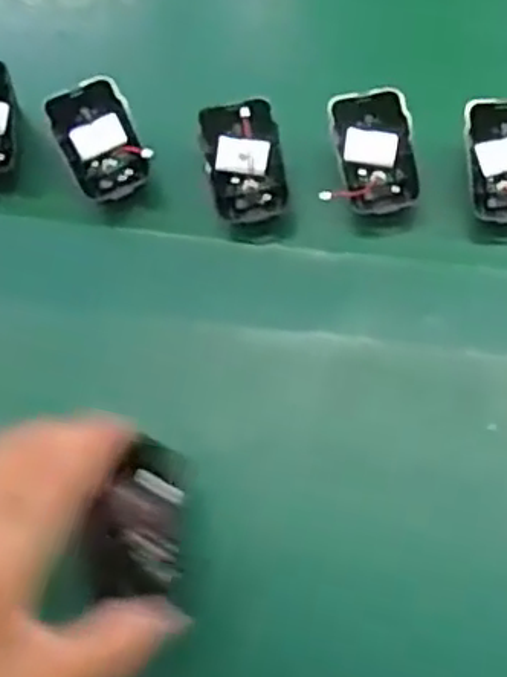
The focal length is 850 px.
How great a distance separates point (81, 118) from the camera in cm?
49.6

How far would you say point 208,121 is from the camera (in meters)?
0.474

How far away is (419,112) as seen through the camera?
0.731 m

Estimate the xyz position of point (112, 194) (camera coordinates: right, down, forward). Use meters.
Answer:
(-0.080, -0.084, 0.495)

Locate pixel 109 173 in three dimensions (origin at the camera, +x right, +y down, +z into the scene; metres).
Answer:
(-0.083, -0.097, 0.497)

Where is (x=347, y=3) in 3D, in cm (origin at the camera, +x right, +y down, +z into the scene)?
(8.0, -28.9, 69.8)

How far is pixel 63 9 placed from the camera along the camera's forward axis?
1.853 ft

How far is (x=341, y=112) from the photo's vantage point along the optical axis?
1.536ft

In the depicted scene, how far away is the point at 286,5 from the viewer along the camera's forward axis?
27.50 inches

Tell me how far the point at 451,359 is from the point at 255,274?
0.411 feet

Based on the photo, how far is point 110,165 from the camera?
0.500 meters

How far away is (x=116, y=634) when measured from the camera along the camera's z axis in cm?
35.5

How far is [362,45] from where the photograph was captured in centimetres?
71.0

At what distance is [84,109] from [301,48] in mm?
280
